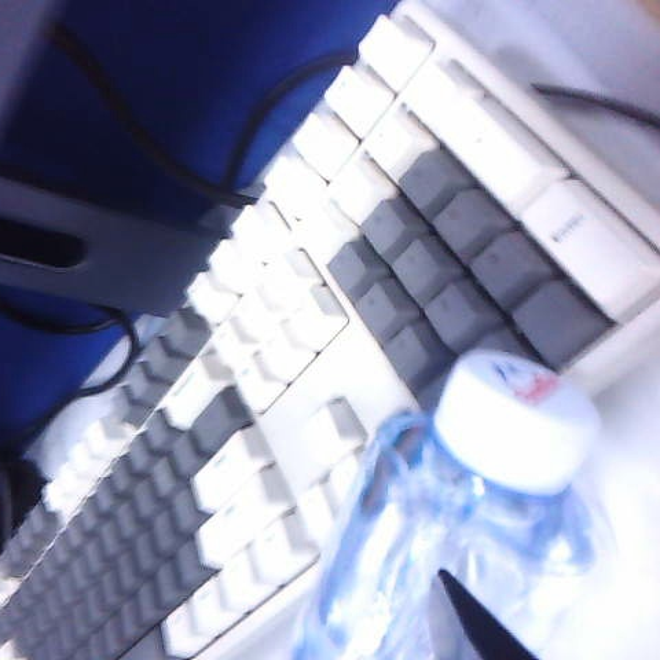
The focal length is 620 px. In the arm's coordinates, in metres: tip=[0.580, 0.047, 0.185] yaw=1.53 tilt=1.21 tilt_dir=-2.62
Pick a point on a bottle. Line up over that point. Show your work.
Bottle: at (459, 491)
Where the gripper would land: (652, 579)
Error right in the image ≈ -0.011 m
Error up in the image ≈ 0.019 m
Image right, in the arm's axes = (cos(yaw), sin(yaw)) = (cos(1.53), sin(1.53)) = (0.041, 0.999)
Image up, in the arm's axes = (-sin(yaw), cos(yaw)) = (-0.999, 0.041)
Move = error right × image right + error up × image up = -0.011 × (0.041, 0.999) + 0.019 × (-0.999, 0.041) = (-0.019, -0.010) m
Goal = tip + move = (0.580, 0.047) + (-0.019, -0.010) = (0.561, 0.037) m
Distance to move = √((-0.019)² + (-0.010)²) = 0.021 m
Lined up before moving (within 0.02 m)? 0.021 ≥ 0.02, so no
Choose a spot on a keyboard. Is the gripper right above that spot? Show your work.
Keyboard: at (432, 223)
Where the gripper would land: (652, 579)
Error right in the image ≈ -0.022 m
Error up in the image ≈ 0.104 m
Image right, in the arm's axes = (cos(yaw), sin(yaw)) = (cos(1.53), sin(1.53)) = (0.041, 0.999)
Image up, in the arm's axes = (-sin(yaw), cos(yaw)) = (-0.999, 0.041)
Move = error right × image right + error up × image up = -0.022 × (0.041, 0.999) + 0.104 × (-0.999, 0.041) = (-0.105, -0.018) m
Goal = tip + move = (0.580, 0.047) + (-0.105, -0.018) = (0.475, 0.029) m
Distance to move = √((-0.105)² + (-0.018)²) = 0.107 m
Lined up (within 0.02 m)? 0.107 ≥ 0.02, so no
